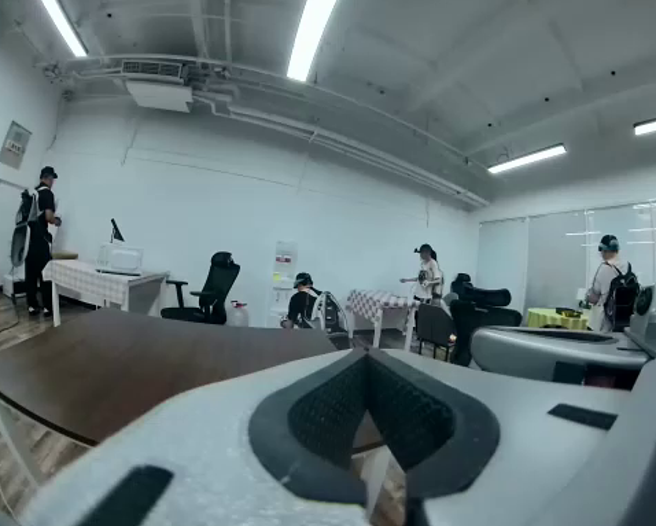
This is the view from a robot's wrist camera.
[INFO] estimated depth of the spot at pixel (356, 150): 263.8 cm.
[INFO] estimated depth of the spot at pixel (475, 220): 382.4 cm.
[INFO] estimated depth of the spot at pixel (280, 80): 218.3 cm.
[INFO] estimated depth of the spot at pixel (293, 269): 272.5 cm.
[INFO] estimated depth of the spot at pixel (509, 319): 101.1 cm.
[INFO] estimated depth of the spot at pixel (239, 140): 258.8 cm.
